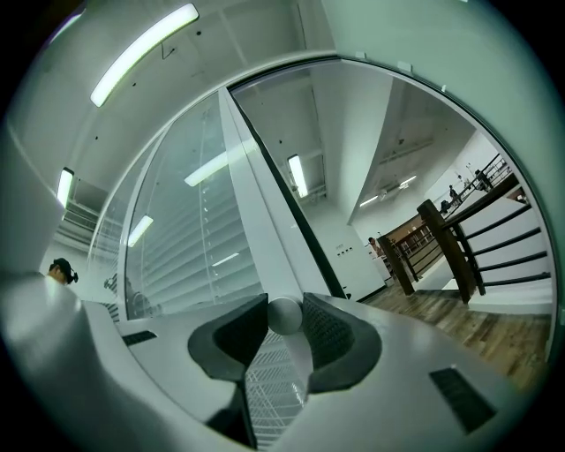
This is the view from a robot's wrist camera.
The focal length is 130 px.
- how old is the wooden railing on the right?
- i can't tell its age from a photo.
- What's the distance from my viewpoint to the point at [349, 184], in m? A rough figure will do. Reply in plain English.
- It's roughly 2.53 metres from the lens.
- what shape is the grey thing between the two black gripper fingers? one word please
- round
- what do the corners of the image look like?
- dark, with a fisheye vignette
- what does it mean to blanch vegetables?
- boil briefly, then chill in ice water
- Tell me the distance from the viewpoint to the point at [281, 128]. Measure in m. A rough figure will do. Reply in plain English.
- Around 2.14 metres.
